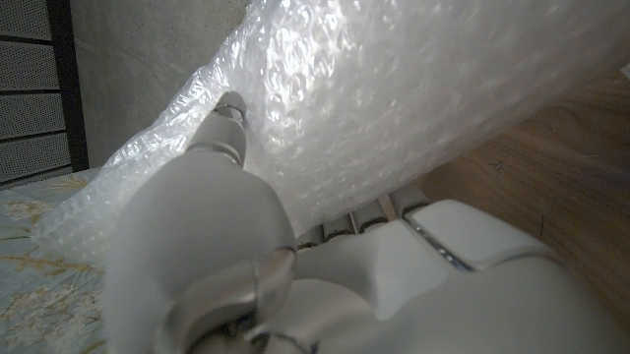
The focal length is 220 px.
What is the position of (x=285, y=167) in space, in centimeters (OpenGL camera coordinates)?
(-1.2, 0.7, -11.1)

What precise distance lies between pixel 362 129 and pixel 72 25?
1687 mm

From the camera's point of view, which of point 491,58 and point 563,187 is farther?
point 563,187

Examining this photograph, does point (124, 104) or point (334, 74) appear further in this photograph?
point (124, 104)

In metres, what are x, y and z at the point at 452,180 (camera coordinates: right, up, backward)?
(0.259, 0.004, -0.400)

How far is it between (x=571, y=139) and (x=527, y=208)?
7.6 centimetres

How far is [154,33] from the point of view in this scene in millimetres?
954

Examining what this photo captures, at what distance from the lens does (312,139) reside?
10.2 cm

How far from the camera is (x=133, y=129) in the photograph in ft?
3.735

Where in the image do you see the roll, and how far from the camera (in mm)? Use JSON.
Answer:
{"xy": [422, 88], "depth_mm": 87}

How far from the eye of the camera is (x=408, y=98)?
90 mm

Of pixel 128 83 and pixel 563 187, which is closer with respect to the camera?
pixel 563 187

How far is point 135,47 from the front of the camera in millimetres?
1001

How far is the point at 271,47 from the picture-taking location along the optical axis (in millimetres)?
98

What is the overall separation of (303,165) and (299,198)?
0.056 feet

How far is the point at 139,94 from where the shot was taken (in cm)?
106.9

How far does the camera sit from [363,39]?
0.084m

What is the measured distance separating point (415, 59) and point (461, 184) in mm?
359
